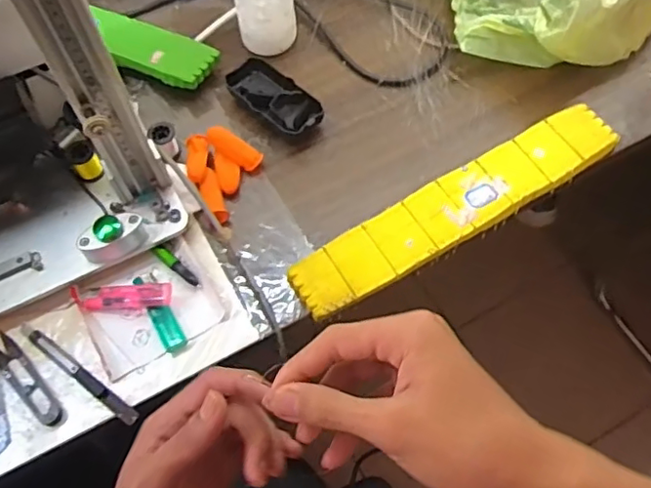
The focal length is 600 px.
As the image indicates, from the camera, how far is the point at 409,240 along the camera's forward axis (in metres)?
0.55

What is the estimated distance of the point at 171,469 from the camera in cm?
30.5

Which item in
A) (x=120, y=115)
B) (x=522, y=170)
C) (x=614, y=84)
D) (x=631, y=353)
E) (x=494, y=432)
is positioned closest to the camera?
(x=494, y=432)

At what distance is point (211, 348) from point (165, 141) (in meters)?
0.22

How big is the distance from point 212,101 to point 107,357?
30.1 centimetres

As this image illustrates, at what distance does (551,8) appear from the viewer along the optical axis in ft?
1.94

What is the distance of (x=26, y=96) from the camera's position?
552mm

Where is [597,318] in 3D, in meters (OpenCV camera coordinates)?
(0.560, 0.154, 1.238)

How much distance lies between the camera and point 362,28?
2.242ft

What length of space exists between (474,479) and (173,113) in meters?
0.52

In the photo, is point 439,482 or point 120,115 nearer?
point 439,482

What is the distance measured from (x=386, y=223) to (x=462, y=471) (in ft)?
1.06

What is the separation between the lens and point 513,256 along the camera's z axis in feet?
4.41

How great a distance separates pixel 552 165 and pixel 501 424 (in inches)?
15.05

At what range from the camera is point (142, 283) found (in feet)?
1.76

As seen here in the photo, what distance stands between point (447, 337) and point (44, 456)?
1.199 ft

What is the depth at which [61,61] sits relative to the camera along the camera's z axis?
16.33 inches

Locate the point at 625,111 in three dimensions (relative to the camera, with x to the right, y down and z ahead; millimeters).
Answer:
(308, -136, 621)

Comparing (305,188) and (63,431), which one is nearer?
(63,431)

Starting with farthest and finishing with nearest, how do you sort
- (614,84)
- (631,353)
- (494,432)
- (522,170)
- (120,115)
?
(631,353) → (614,84) → (522,170) → (120,115) → (494,432)

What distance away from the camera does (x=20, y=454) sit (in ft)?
1.55

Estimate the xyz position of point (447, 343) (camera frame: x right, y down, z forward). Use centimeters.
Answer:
(5.6, 4.6, 27.6)

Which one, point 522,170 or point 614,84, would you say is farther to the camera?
point 614,84
